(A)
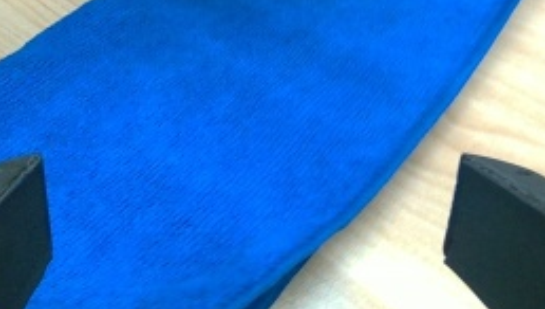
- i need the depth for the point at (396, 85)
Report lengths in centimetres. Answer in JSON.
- {"result_cm": 18}
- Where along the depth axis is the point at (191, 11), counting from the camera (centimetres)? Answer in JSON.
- {"result_cm": 21}
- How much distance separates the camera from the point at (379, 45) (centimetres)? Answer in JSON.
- {"result_cm": 19}
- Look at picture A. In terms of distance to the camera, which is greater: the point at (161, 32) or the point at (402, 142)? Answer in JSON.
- {"result": "point at (161, 32)"}
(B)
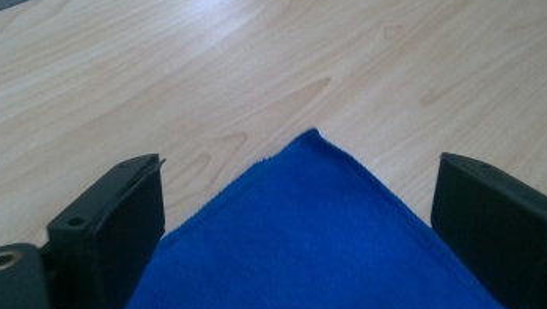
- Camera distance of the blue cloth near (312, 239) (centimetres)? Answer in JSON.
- {"result_cm": 17}
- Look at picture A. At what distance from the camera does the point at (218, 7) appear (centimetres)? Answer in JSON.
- {"result_cm": 21}
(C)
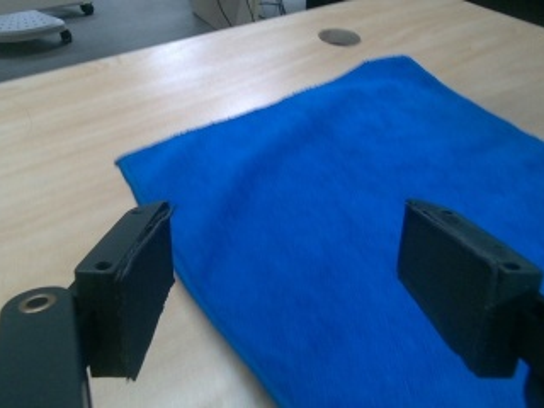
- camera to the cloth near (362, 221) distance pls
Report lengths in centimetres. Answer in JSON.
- {"result_cm": 23}
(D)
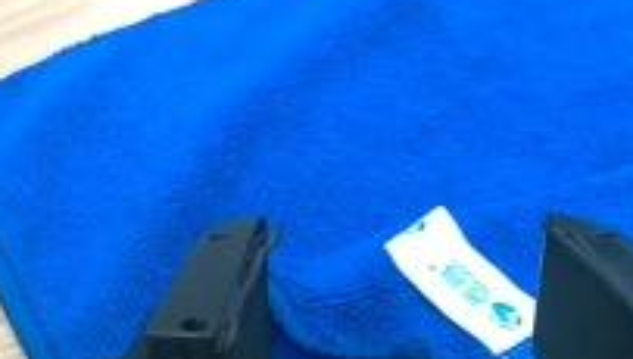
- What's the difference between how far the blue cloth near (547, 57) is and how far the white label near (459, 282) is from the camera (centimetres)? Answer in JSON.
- {"result_cm": 6}
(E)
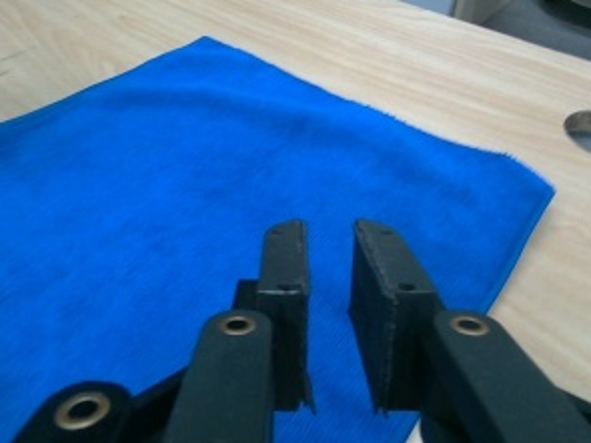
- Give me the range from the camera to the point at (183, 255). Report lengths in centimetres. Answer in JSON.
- {"result_cm": 22}
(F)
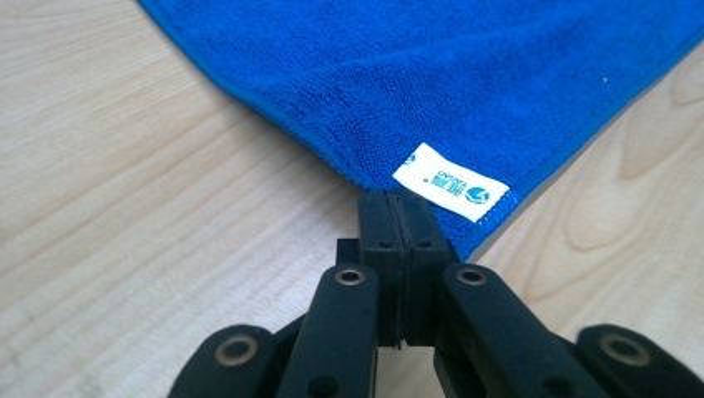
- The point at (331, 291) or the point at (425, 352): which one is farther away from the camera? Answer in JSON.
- {"result": "point at (425, 352)"}
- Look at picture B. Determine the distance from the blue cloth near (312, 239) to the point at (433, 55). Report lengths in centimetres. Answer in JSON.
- {"result_cm": 17}
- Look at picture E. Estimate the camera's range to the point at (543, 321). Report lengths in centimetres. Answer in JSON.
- {"result_cm": 20}
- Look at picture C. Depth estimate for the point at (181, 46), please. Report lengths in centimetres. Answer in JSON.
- {"result_cm": 39}
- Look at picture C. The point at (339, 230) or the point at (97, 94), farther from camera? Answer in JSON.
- {"result": "point at (97, 94)"}
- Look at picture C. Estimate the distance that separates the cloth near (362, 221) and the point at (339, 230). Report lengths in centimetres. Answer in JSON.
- {"result_cm": 2}
